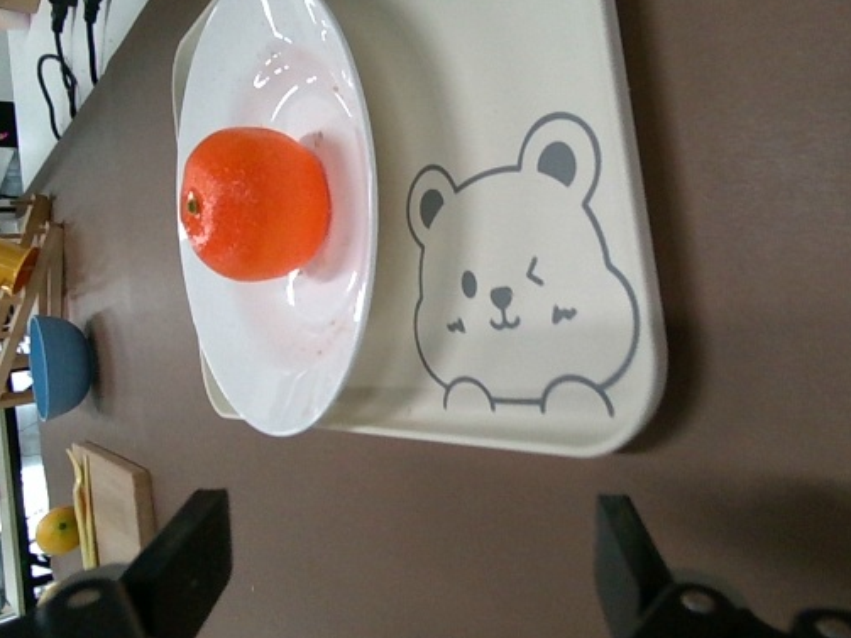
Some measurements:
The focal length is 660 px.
The real width of the orange at (256, 190) is roughly 6.9 cm.
